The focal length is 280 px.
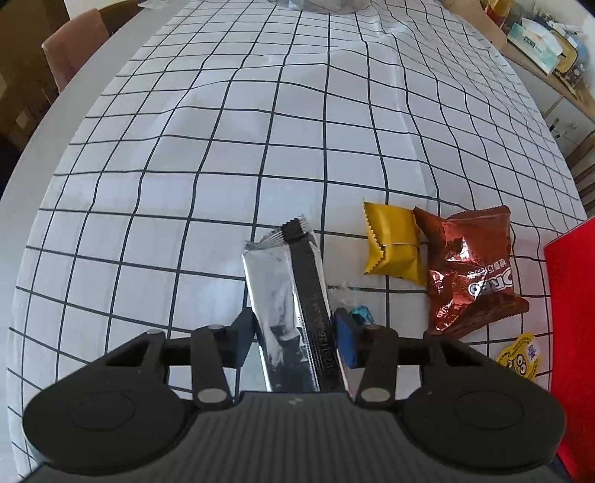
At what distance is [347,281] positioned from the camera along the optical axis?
0.594ft

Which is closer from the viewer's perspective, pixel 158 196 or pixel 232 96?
pixel 158 196

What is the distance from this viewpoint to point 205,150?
8.14 inches

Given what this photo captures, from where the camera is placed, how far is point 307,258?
0.493 feet

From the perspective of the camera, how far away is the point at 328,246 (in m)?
0.188

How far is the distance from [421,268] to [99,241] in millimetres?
238

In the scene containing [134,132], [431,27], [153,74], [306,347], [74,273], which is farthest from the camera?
[431,27]

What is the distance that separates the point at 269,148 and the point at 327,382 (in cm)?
17.4

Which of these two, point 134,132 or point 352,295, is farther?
point 134,132

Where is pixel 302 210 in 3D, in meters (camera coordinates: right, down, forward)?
(0.005, -0.026, 0.195)

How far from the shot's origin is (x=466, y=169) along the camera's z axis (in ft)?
0.754

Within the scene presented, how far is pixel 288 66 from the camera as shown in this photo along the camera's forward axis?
0.242 meters

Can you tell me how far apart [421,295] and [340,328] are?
91 mm

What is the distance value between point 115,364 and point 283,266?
3.88 inches

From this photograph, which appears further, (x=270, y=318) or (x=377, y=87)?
(x=377, y=87)

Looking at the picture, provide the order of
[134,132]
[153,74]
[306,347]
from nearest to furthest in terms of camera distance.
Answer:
[306,347] → [134,132] → [153,74]

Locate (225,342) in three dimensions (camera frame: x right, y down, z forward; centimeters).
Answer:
(-2.7, 3.6, 10.0)

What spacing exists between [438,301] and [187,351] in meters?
0.156

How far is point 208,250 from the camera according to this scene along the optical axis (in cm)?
18.1

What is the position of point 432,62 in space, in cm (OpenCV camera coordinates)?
(19.6, -26.2, 29.5)

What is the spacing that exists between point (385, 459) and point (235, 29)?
44.6 centimetres

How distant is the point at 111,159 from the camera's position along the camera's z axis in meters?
0.200

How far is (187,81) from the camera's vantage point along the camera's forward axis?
24.4 cm
